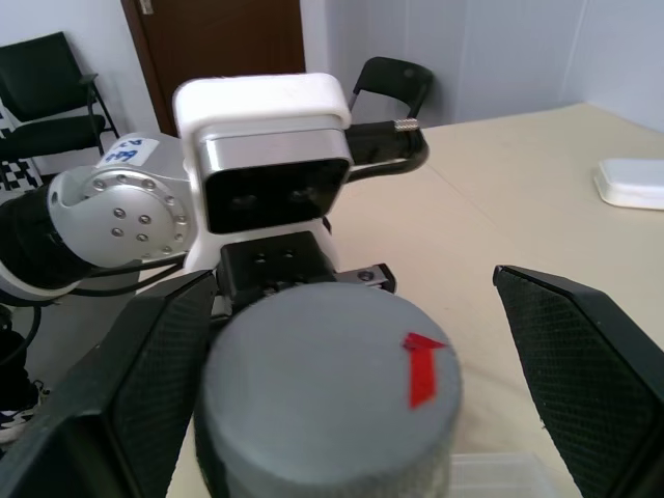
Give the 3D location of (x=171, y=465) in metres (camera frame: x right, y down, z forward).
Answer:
(-0.027, 0.038, 0.070)

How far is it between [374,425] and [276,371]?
0.020 metres

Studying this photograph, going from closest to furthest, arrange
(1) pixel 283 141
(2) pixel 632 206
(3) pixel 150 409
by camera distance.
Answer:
(3) pixel 150 409, (1) pixel 283 141, (2) pixel 632 206

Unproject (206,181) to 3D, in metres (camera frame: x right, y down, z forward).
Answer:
(-0.030, -0.017, 0.102)

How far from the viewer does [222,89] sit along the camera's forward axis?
0.109m

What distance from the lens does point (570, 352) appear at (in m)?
0.072

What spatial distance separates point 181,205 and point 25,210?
3.33 inches

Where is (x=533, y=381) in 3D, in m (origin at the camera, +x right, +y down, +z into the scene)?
(0.043, 0.027, 0.084)

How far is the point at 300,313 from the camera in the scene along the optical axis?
0.083 metres

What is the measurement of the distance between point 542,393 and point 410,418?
33mm

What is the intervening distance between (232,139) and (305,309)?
5.0 centimetres

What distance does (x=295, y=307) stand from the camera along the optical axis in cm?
8.5

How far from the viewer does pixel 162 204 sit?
19.3 centimetres

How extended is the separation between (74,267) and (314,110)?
177 millimetres

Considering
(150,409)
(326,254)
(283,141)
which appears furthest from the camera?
(326,254)

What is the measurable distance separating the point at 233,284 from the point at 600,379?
0.097 m

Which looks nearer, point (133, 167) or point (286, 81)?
point (286, 81)

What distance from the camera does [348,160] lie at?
0.115 meters

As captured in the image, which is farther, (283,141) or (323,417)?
(283,141)

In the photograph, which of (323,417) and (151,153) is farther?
(151,153)

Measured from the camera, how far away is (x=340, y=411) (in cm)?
6.6

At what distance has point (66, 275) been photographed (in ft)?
0.740

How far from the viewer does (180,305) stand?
76 mm
